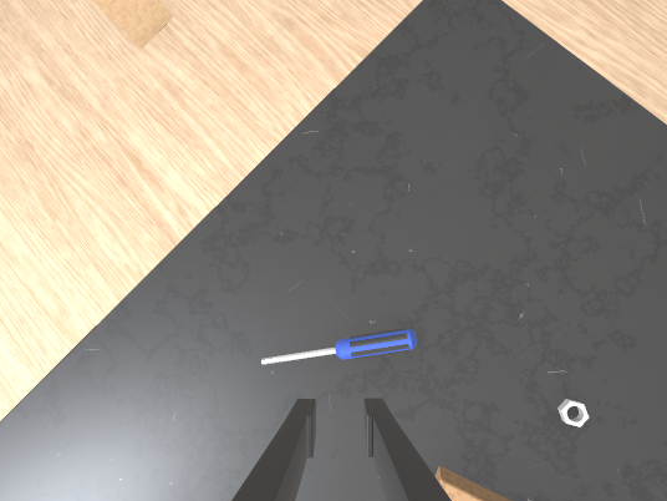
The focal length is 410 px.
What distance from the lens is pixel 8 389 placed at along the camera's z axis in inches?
42.03

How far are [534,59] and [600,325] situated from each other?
175 millimetres

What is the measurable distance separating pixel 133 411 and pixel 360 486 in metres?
0.163

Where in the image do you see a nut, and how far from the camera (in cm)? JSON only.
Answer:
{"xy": [580, 416], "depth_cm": 22.6}

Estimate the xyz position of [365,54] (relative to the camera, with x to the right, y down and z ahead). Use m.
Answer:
(0.080, -0.479, 1.006)

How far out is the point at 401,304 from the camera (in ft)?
0.852

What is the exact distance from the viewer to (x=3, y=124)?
1.202 m

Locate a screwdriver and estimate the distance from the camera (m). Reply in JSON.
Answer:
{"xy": [360, 347], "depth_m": 0.248}

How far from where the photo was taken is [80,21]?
1.202 meters

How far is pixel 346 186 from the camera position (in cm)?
27.9

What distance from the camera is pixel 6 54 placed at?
1239mm

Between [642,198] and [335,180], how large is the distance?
19.1 centimetres

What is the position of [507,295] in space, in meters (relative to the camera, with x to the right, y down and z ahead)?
(0.108, 0.028, 0.247)

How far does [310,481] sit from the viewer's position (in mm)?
254

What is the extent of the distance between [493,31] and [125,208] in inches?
40.62

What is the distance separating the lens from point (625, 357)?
0.229 meters
